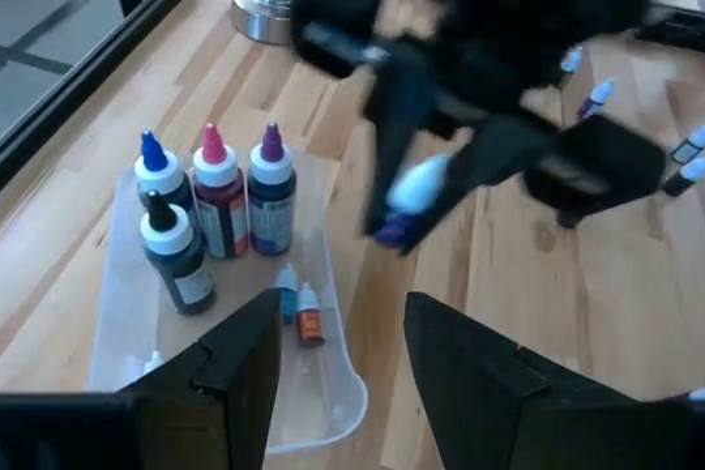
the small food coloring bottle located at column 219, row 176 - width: 32 mm
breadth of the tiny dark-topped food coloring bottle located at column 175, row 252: 31 mm
